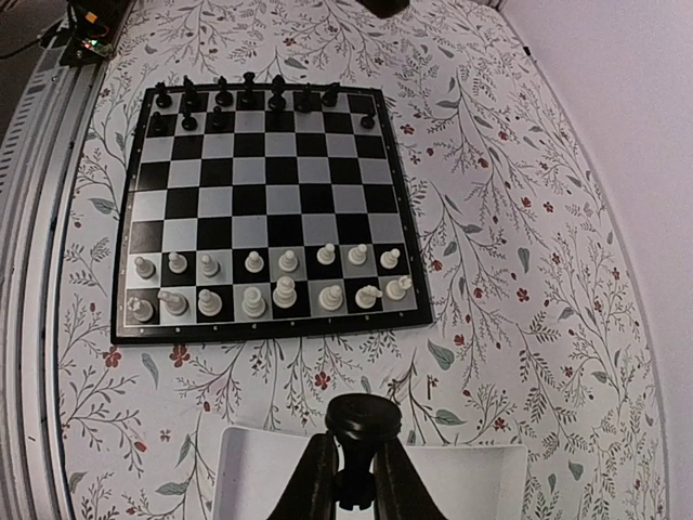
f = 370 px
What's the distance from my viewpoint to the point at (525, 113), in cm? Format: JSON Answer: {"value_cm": 50.0}
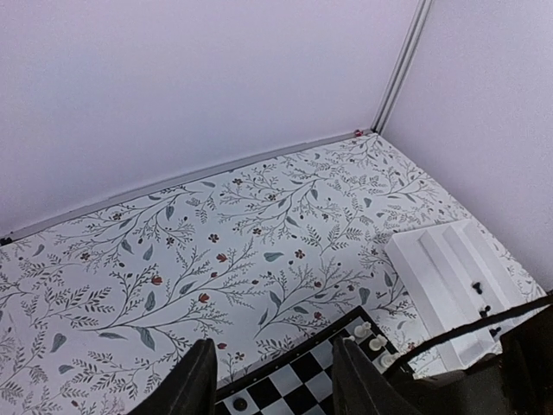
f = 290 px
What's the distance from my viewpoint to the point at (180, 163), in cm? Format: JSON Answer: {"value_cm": 55.0}
